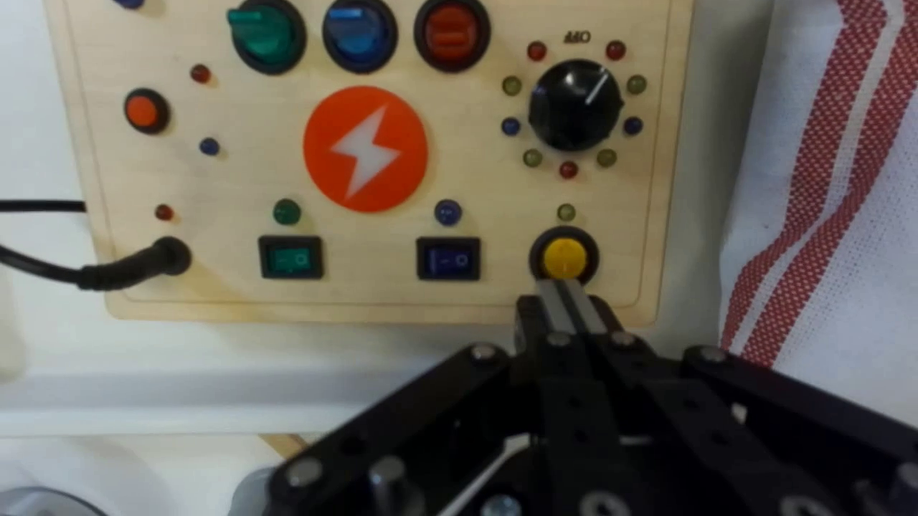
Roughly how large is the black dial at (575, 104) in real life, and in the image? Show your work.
Real size: about 2.6 cm
Edges: (554, 147), (596, 63)
Size in pixels = sqrt((596 - 554)^2 + (147 - 63)^2) = 94 px
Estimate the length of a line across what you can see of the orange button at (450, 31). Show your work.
Real size: about 1.5 cm
Edges: (425, 31), (478, 31)
Size in pixels = 478 - 425 = 53 px
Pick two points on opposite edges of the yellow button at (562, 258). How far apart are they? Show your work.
Real size: about 1.5 cm
Edges: (542, 258), (587, 258)
Size in pixels = 587 - 542 = 45 px
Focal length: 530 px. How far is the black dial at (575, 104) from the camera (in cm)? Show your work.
Distance from the camera = focal length * real size / size in pixels = 530 * 2.6 / 94 = 14.7 cm
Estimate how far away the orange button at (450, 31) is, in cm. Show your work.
Distance from the camera = focal length * real size / size in pixels = 530 * 1.5 / 53 = 15.0 cm
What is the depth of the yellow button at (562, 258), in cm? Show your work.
Distance from the camera = focal length * real size / size in pixels = 530 * 1.5 / 45 = 17.7 cm
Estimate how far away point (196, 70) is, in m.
0.162
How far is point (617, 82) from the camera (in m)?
0.154
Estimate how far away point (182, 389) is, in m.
0.214
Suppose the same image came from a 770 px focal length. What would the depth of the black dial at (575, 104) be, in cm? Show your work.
Distance from the camera = focal length * real size / size in pixels = 770 * 2.6 / 94 = 21.3 cm
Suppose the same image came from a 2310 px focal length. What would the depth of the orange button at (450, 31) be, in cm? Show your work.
Distance from the camera = focal length * real size / size in pixels = 2310 * 1.5 / 53 = 65.4 cm
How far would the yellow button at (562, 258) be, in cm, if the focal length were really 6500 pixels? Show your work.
Distance from the camera = focal length * real size / size in pixels = 6500 * 1.5 / 45 = 216.7 cm
